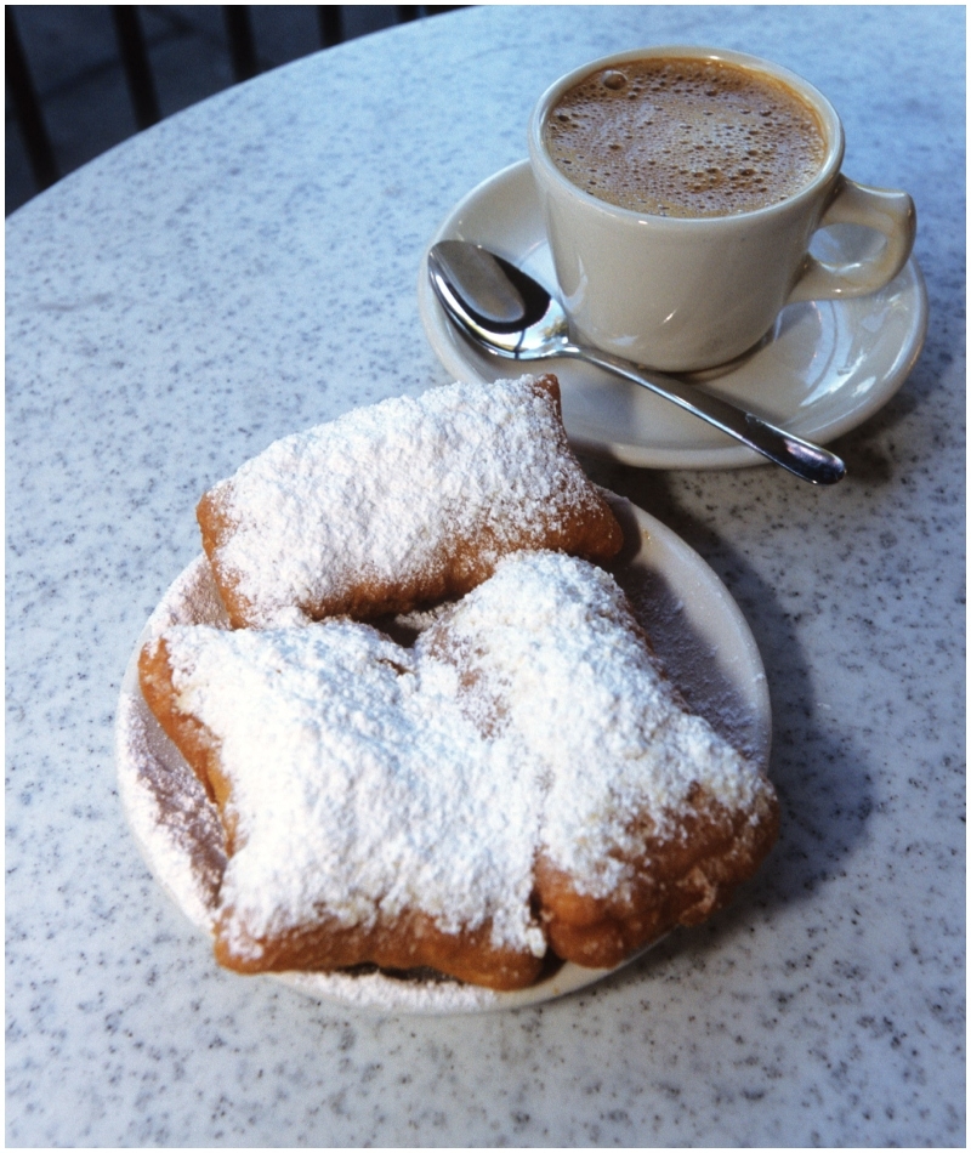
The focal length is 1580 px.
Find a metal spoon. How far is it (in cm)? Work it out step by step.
Position in the image: (545, 335)
Edge pixels: (429, 266), (840, 477)
Size in the image = √((840 - 429)² + (477 - 266)²) = 462 px
Actual size ≈ 14.0 cm
Depth = focal length × actual size / size in the image = 1580 × 14.0 / 462 = 47.9 cm
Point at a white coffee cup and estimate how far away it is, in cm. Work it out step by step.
Position in the image: (708, 257)
Edge pixels: (555, 261), (915, 228)
Size in the image = √((915 - 555)² + (261 - 228)²) = 362 px
Actual size ≈ 10.2 cm
Depth = focal length × actual size / size in the image = 1580 × 10.2 / 362 = 44.5 cm
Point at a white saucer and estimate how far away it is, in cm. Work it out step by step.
Position in the image: (193, 824)
Edge pixels: (140, 848), (751, 645)
Size in the image = √((751 - 140)² + (848 - 645)²) = 644 px
Actual size ≈ 15.3 cm
Depth = focal length × actual size / size in the image = 1580 × 15.3 / 644 = 37.5 cm
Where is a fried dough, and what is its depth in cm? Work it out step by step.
Position in the image: (401, 506)
Edge pixels: (208, 554), (575, 459)
Size in the image = √((575 - 208)² + (554 - 459)²) = 379 px
Actual size ≈ 9.5 cm
Depth = focal length × actual size / size in the image = 1580 × 9.5 / 379 = 39.6 cm
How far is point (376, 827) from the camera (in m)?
0.34
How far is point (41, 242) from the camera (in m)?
0.54
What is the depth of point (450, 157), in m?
0.58
